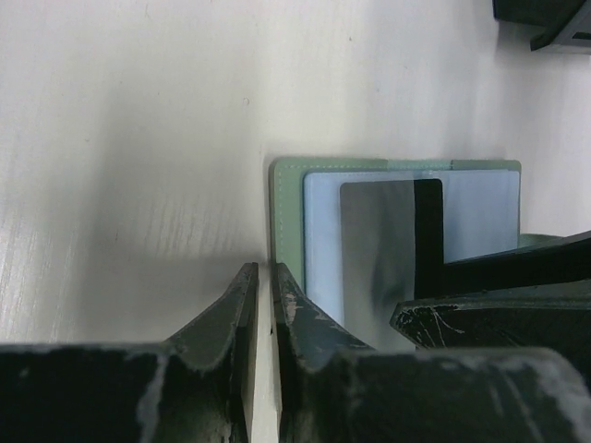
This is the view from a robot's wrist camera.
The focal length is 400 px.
<question>A vertical line sweeps across the photo from right to left. Which does it reach last, the card at x=378, y=245 or the wallet at x=287, y=208?</question>
<answer>the wallet</answer>
<question>Looking at this photo, which side of the card at x=378, y=245 holds the wallet at x=287, y=208, right or left?</question>
<answer>left</answer>
